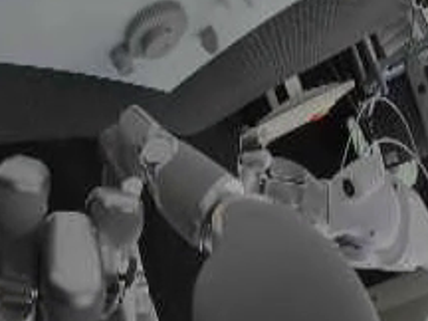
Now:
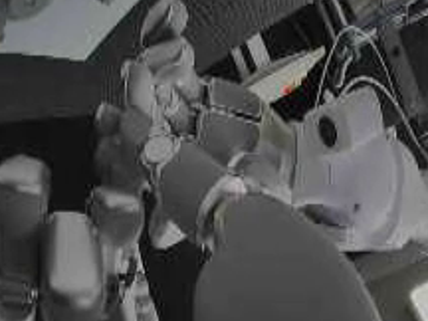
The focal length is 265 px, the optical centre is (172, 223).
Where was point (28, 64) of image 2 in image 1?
[126, 92]
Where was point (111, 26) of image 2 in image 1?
[198, 67]
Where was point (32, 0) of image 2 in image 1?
[164, 47]
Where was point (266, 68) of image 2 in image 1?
[299, 98]
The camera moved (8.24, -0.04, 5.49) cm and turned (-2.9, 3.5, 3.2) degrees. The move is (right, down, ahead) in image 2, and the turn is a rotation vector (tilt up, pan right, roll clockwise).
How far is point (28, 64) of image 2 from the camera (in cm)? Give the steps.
Match in image 1: (126, 92)
Lens distortion: too large to triangulate
Depth by eye ≈ 26.9 cm
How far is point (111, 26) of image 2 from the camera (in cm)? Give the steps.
Match in image 1: (198, 67)
Lens distortion: too large to triangulate
Depth by eye ≈ 29.4 cm
